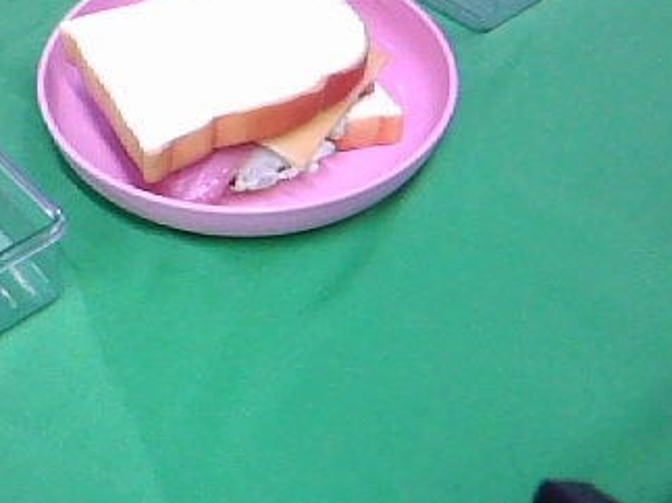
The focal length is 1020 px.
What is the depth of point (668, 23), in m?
0.584
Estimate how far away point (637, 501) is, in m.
0.395
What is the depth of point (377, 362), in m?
0.438
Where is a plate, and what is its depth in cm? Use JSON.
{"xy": [419, 75], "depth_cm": 53.3}
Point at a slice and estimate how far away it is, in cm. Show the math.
Pixel: (221, 63)
Edge pixels: (99, 105), (352, 8)
Span in the image = √((352 − 99)² + (105 − 8)²) = 271 px
Physical span ≈ 13.8 cm
Distance from the camera = focal length × physical span ÷ span in the image = 1020 × 13.8 ÷ 271 = 51.9 cm
